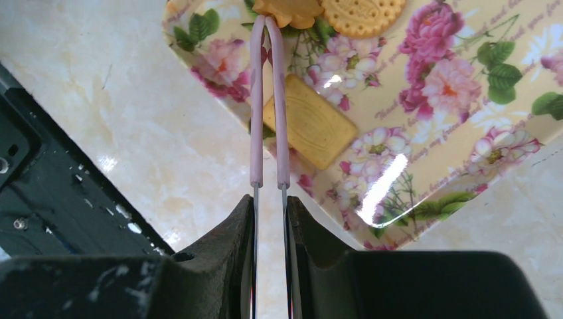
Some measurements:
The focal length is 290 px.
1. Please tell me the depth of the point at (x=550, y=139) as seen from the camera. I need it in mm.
153 mm.
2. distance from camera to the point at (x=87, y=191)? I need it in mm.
228 mm.
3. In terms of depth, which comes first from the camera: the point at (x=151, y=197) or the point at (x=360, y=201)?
The point at (x=360, y=201).
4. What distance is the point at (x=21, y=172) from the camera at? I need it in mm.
232 mm.
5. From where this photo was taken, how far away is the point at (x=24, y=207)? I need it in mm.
235 mm.
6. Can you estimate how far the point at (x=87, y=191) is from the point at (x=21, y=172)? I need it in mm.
59 mm.
